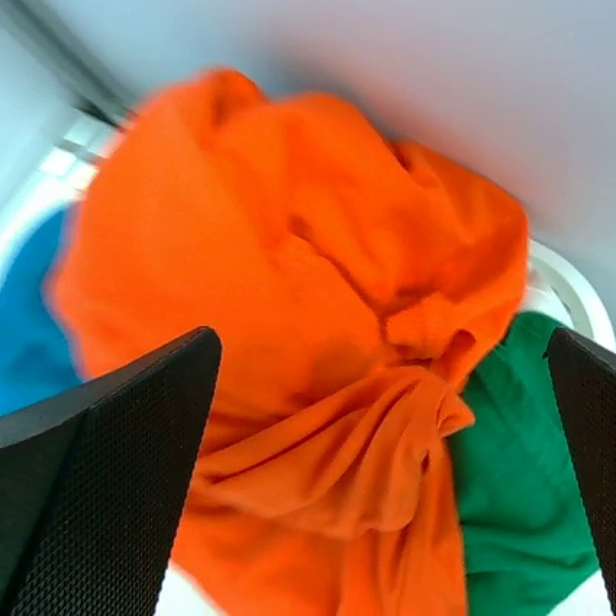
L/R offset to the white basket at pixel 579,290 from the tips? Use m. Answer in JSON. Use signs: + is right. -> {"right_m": 0.109}
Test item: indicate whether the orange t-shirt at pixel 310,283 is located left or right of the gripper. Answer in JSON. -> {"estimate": "left"}
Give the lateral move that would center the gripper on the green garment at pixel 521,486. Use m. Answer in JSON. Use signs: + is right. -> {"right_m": 0.062}
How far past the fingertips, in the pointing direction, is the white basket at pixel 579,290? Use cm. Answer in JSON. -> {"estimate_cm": 11.3}
